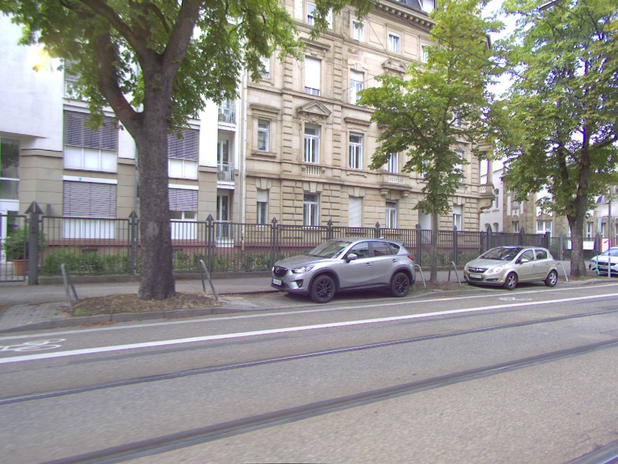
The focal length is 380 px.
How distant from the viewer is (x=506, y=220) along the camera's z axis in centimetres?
3998

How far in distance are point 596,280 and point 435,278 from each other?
24.2ft

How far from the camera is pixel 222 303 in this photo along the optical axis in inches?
353

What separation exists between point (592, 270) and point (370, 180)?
40.2 ft

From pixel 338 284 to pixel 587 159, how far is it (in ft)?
44.6

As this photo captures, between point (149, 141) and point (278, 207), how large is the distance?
43.6 feet

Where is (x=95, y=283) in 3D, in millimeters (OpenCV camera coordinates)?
(-6450, 1498, 11183)

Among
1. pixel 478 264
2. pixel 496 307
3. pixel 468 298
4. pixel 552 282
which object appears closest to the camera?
pixel 496 307

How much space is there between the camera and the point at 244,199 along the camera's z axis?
2032cm

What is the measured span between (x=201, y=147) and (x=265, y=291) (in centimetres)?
1073

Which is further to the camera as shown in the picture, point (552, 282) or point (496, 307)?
point (552, 282)

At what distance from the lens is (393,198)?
25.9m

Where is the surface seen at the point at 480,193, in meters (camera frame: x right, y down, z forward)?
(12.90, -2.78, 29.39)

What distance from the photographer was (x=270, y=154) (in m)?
21.1

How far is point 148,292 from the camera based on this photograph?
825 centimetres

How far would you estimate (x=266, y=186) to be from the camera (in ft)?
68.9

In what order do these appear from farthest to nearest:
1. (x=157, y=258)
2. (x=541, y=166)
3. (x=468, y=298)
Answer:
(x=541, y=166) → (x=468, y=298) → (x=157, y=258)

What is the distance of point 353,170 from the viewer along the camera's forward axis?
2400 centimetres

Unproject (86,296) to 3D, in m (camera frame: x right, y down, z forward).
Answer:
(-5.43, 1.51, 9.01)

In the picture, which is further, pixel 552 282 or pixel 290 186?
pixel 290 186

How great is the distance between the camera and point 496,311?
8494 mm

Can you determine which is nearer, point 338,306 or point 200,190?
point 338,306

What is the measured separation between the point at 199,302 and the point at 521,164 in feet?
51.7
